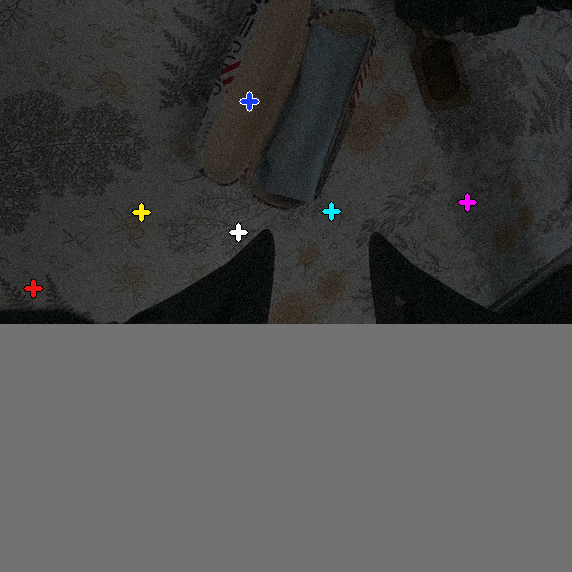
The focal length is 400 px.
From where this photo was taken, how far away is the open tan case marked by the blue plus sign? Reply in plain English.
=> The open tan case marked by the blue plus sign sits about 30.3 cm away.
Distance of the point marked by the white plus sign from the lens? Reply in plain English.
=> 30.7 cm from the camera.
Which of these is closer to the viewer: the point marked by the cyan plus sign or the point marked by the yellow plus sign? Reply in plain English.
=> The point marked by the yellow plus sign, it seems.
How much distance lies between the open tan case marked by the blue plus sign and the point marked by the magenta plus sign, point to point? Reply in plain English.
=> It comes to 24.9 cm.
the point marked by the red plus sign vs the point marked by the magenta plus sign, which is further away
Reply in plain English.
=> The point marked by the magenta plus sign sits farther back.
